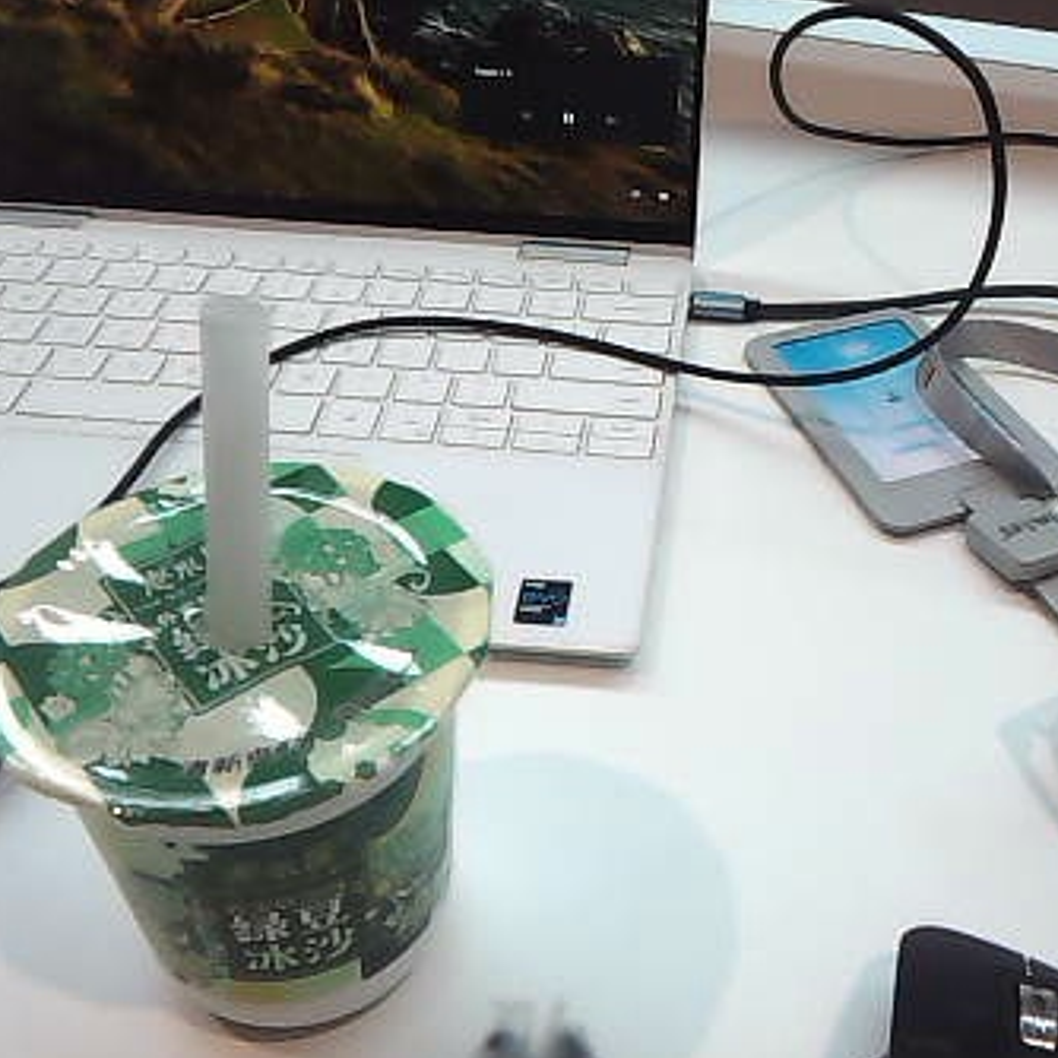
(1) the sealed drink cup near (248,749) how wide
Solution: That'd be about 84 mm.
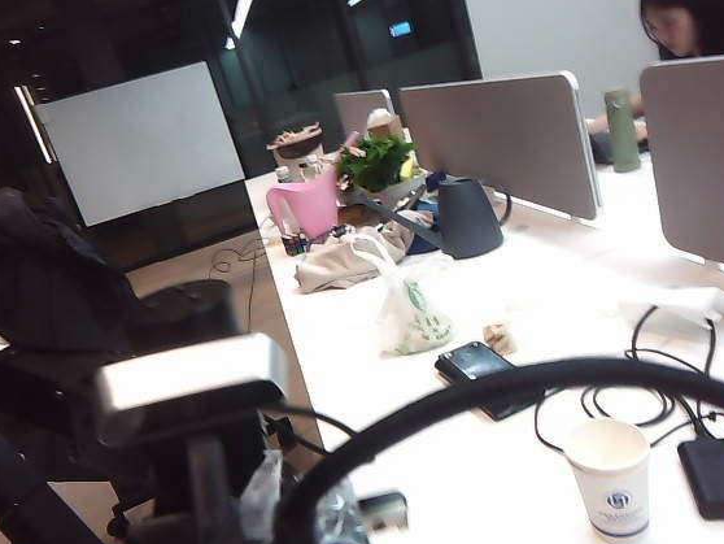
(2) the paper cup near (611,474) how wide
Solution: That'd be about 68 mm.
